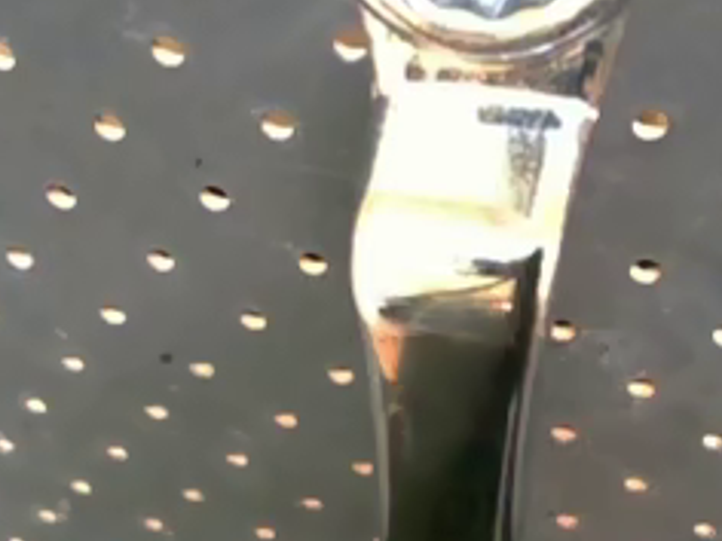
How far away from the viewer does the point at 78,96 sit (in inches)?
5.75

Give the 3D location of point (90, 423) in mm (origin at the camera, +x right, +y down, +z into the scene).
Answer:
(-54, 30, 203)

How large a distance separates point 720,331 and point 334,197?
0.06 meters

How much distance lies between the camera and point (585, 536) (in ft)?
0.64

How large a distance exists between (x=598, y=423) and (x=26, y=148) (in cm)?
10.4

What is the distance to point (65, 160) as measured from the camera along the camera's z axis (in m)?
0.15

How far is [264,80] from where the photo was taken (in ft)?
0.45

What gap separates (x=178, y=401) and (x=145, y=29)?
8.1 cm

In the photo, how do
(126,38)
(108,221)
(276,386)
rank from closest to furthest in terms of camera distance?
(126,38), (108,221), (276,386)

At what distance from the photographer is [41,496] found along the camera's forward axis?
0.741 ft

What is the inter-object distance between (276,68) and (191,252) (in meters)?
0.04

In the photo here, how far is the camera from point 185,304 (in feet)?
0.56

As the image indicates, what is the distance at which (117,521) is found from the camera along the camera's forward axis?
22.7cm

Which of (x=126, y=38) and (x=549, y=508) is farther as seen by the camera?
(x=549, y=508)

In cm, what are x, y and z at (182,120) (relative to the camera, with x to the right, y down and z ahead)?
(-2.6, -2.2, 14.5)

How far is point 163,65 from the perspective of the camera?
0.455ft

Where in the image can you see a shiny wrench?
(454, 316)

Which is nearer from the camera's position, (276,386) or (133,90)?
(133,90)
